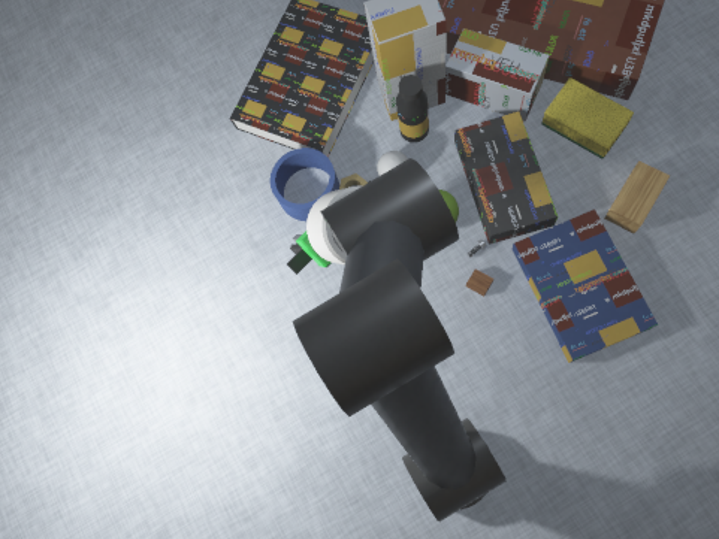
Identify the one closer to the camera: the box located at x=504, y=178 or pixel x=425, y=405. pixel x=425, y=405
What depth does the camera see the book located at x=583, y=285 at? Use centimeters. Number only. 80.6
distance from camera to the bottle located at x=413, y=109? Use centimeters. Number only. 83.6
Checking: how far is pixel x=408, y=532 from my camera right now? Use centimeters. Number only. 77.0
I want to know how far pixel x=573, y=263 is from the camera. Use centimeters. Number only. 81.6
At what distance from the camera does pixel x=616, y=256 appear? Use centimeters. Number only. 81.1
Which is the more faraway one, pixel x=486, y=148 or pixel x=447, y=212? pixel x=486, y=148
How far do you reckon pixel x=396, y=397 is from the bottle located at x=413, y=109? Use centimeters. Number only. 49.8
